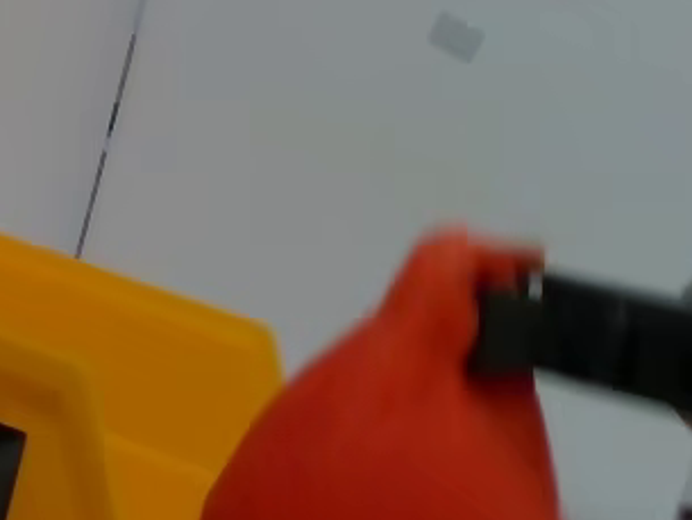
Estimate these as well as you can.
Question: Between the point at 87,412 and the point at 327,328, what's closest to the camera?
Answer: The point at 87,412.

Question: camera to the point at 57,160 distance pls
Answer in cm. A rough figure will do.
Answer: About 83 cm.

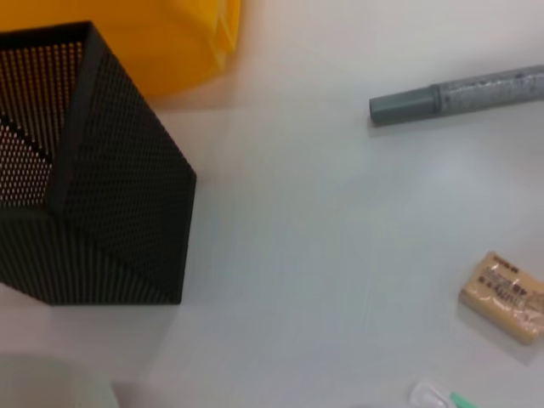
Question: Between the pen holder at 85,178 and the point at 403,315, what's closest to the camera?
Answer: The pen holder at 85,178.

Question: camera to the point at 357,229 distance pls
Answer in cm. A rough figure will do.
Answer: About 24 cm.

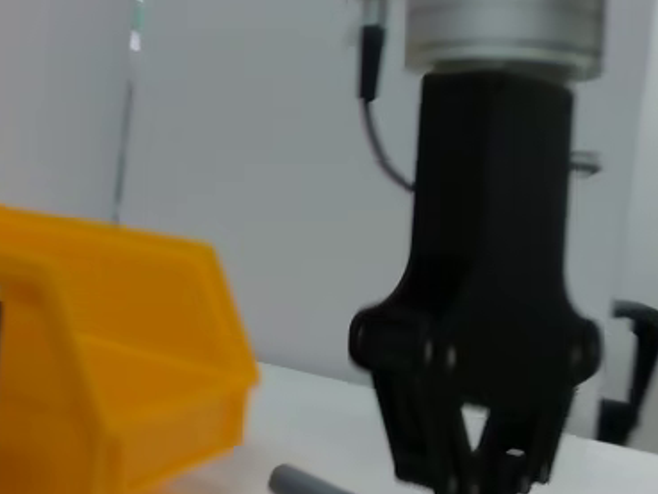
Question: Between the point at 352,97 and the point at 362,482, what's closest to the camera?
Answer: The point at 362,482.

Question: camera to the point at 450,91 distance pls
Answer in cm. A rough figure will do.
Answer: About 32 cm.

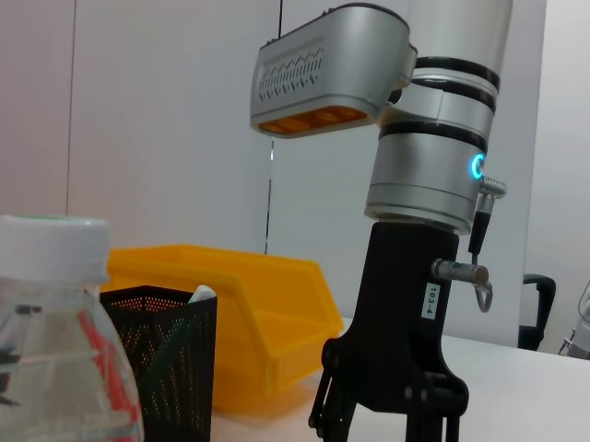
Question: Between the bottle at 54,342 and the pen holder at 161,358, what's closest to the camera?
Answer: The bottle.

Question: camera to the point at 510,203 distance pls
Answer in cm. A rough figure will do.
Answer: About 79 cm.

